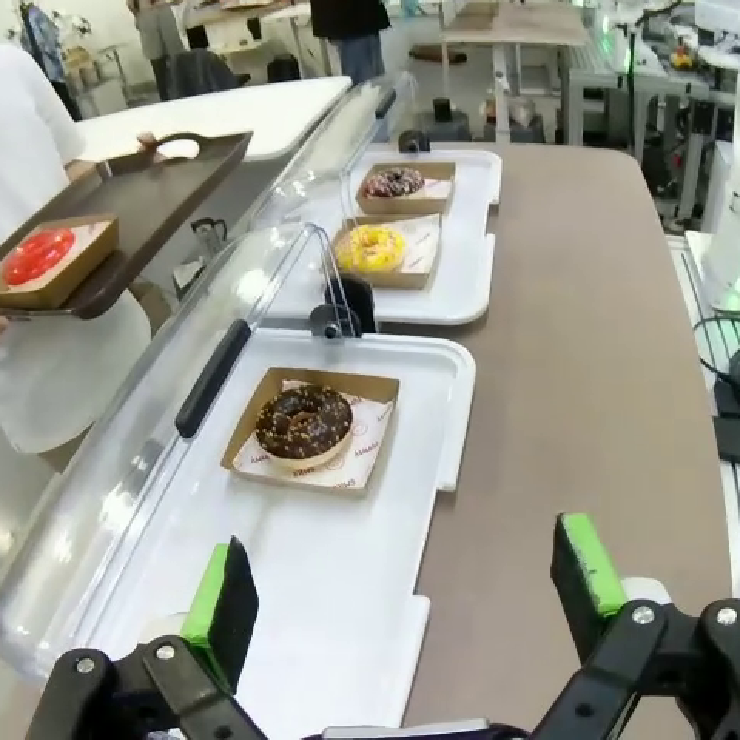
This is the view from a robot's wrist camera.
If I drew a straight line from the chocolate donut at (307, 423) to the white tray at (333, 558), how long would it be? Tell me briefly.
~13.3 cm
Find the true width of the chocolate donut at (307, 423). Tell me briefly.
I'd put it at 9.0 cm.
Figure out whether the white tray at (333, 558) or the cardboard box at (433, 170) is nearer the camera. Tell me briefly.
The white tray is nearer the lens.
